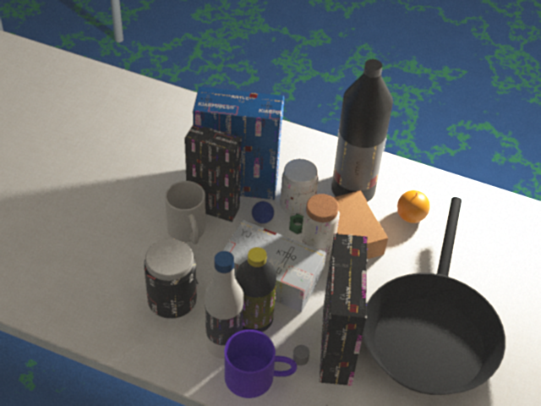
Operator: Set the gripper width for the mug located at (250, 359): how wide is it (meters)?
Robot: It measures about 0.10 metres.
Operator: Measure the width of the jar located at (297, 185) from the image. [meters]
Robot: Around 0.07 metres, I'd say.
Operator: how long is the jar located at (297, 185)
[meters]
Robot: Around 0.11 metres long.
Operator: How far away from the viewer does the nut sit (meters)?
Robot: 1.70 metres.
